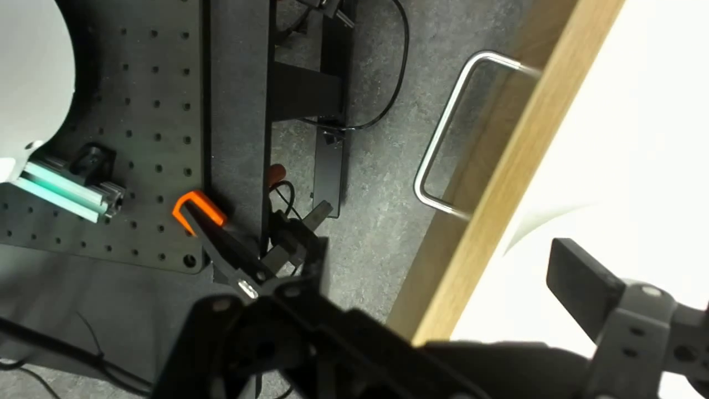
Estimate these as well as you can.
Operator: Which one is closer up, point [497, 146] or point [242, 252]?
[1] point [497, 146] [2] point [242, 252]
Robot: 1
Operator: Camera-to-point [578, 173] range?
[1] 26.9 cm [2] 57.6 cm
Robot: 1
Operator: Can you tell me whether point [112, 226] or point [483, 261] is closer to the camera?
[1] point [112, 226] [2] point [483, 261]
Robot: 2
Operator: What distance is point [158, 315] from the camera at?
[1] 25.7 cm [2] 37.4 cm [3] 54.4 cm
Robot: 2
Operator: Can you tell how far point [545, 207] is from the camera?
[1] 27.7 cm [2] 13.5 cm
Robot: 1
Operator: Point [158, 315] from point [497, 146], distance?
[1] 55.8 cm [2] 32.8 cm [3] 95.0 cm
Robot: 2
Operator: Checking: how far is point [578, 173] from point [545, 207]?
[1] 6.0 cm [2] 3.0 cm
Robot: 2
